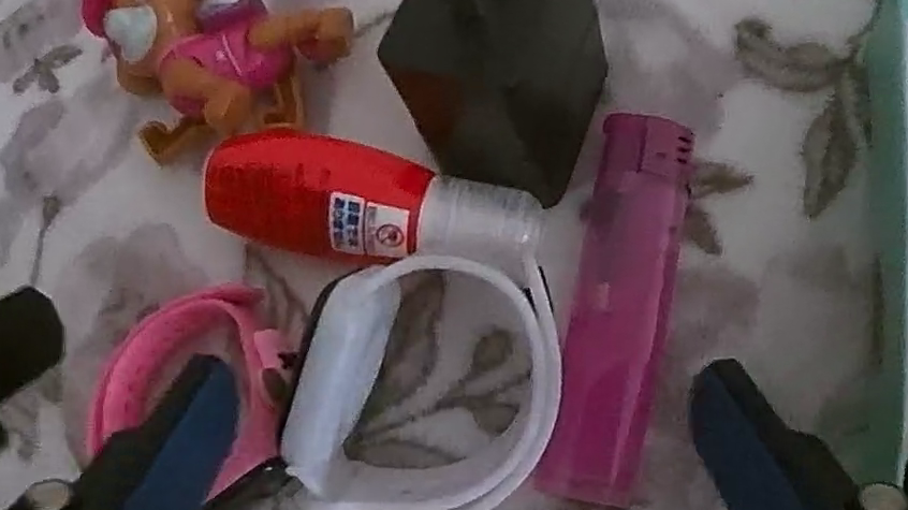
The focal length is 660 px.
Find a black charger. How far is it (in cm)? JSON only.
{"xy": [501, 59], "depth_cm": 10.5}
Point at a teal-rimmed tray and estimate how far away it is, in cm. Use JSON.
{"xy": [893, 177], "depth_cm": 10.7}
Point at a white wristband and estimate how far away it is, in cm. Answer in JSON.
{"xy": [448, 392], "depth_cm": 13.4}
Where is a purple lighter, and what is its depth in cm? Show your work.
Location: (619, 306)
Endpoints: (572, 300), (668, 318)
Apparent span = √((668 - 572)² + (318 - 300)²) = 98 px
Actual span ≈ 2.0 cm
Distance = focal length × actual span / apparent span = 660 × 2.0 / 98 = 13.5 cm
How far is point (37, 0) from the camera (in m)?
0.225
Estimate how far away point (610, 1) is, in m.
0.159
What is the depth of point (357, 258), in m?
0.139
